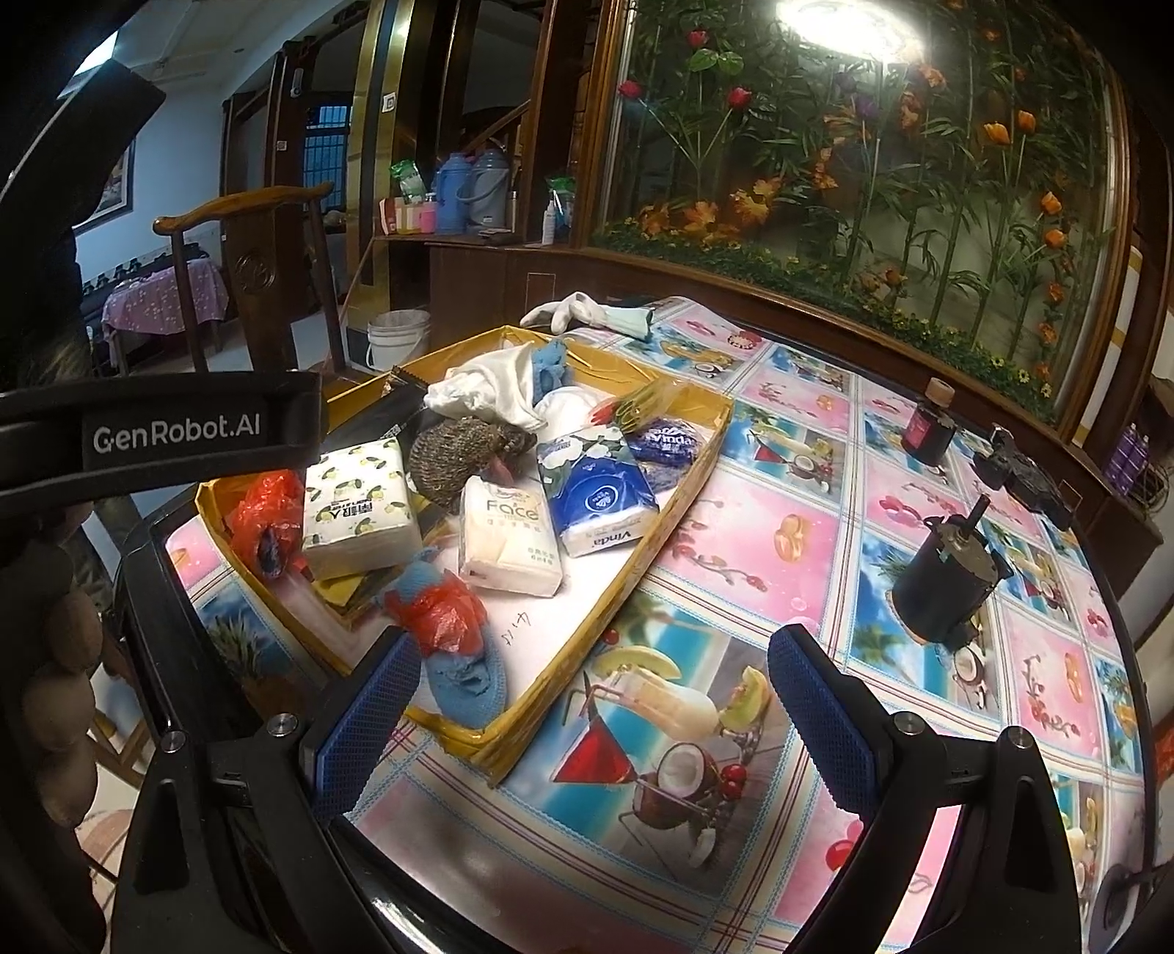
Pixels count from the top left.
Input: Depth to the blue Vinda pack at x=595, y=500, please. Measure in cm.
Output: I'd estimate 24.8 centimetres.
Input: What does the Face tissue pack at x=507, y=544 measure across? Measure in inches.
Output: Approximately 1.9 inches.
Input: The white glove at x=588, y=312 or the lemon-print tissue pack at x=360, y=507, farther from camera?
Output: The white glove is the more distant one.
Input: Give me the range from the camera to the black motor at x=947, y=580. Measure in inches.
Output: The depth is 8.3 inches.
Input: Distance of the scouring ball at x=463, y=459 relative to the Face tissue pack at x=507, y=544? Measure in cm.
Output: ~5.8 centimetres
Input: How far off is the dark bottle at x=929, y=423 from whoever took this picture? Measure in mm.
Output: Around 401 millimetres.
